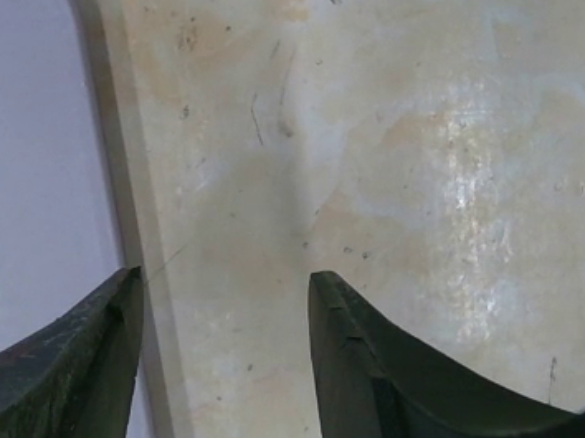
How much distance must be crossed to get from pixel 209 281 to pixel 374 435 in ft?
0.402

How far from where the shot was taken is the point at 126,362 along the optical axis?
0.406 ft

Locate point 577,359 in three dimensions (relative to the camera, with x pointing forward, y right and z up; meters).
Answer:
(0.202, 0.085, -0.042)

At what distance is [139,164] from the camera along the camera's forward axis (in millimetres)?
194

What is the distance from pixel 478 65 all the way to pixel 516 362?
0.295 feet

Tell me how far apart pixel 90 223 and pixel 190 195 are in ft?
0.106

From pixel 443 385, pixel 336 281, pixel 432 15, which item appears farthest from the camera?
pixel 432 15

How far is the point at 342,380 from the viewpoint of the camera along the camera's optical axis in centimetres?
10.4

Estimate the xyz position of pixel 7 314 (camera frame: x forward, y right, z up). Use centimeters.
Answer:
(20.0, -9.1, -3.1)

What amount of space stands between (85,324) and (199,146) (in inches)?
3.83

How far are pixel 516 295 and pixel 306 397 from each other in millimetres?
71

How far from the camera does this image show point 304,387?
20.5 centimetres

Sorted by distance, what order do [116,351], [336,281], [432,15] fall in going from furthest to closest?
[432,15] > [336,281] > [116,351]

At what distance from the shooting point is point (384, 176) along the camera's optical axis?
194 mm

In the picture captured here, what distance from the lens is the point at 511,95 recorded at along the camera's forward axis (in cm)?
18.9

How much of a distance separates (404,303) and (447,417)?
0.131 metres

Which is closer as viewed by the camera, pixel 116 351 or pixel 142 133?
pixel 116 351

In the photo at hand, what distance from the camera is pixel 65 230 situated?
19.5 centimetres

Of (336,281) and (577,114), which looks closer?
(336,281)

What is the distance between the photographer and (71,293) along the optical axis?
19.8 cm

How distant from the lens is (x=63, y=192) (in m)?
0.193

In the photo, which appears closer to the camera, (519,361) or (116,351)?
(116,351)

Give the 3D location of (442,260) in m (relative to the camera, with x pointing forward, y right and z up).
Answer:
(0.198, 0.044, -0.012)
